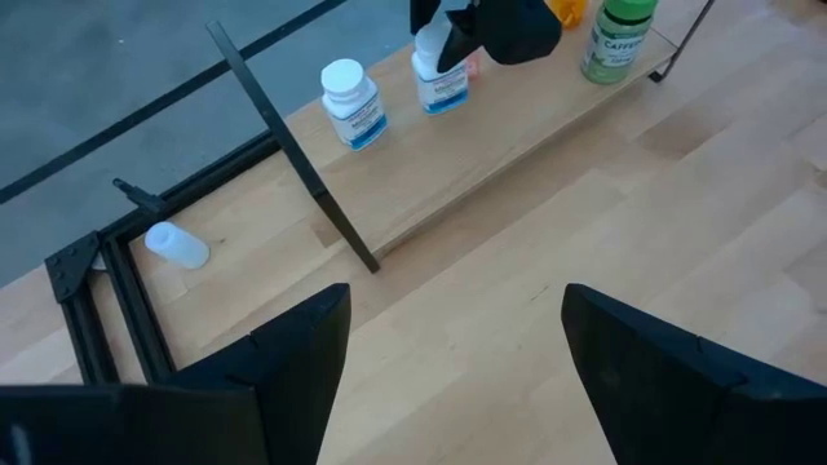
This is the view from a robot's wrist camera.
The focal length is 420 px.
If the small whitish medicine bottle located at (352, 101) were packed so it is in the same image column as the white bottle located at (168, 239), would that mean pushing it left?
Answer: Yes
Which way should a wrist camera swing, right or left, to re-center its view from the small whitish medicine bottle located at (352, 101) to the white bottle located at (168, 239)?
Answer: Left
